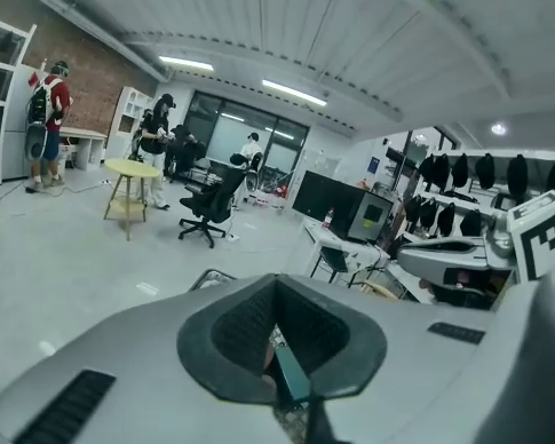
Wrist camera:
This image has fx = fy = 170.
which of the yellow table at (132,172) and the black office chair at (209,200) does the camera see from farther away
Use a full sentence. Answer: Between the yellow table at (132,172) and the black office chair at (209,200), the one lying at greater depth is the black office chair.
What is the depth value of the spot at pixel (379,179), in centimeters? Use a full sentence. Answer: The camera is separated from the spot at pixel (379,179) by 469 cm.
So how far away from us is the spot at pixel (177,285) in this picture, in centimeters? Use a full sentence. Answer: The spot at pixel (177,285) lies at roughly 132 cm from the camera.
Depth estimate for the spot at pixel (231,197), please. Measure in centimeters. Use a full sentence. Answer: The distance from the camera to the spot at pixel (231,197) is 195 cm.
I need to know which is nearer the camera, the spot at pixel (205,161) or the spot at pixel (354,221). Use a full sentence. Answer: Of the spot at pixel (205,161) and the spot at pixel (354,221), the lower depth value goes to the spot at pixel (354,221).
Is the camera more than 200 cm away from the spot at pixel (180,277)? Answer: no
